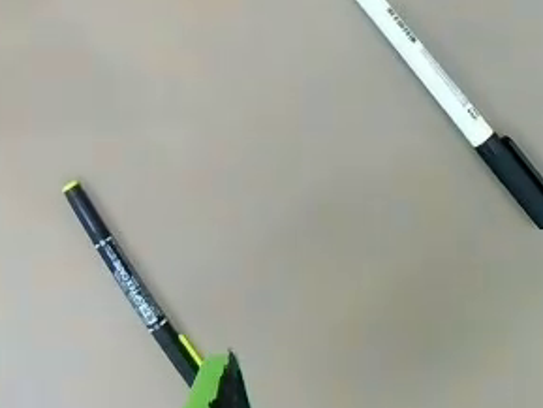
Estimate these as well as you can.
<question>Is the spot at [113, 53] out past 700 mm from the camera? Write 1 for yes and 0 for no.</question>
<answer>0</answer>
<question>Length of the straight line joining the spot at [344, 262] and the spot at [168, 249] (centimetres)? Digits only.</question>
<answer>9.1</answer>
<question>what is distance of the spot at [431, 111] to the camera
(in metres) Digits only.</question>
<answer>0.296</answer>
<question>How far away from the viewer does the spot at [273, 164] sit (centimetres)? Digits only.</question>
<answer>32.1</answer>
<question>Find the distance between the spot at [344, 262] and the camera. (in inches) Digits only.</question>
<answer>12.8</answer>
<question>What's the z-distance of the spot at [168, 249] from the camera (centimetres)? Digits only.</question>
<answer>34.8</answer>
